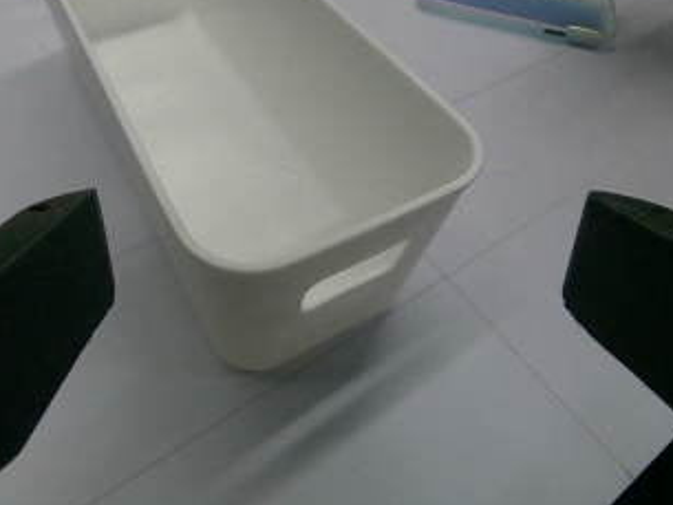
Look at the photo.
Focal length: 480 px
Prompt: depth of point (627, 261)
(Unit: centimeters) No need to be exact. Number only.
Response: 8

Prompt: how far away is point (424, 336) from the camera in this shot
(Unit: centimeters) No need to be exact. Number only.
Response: 22

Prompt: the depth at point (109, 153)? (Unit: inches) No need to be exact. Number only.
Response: 10

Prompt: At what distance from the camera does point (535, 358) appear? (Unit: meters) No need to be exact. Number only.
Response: 0.22

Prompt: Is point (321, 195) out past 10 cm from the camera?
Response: yes

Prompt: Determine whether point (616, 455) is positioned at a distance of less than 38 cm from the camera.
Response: yes

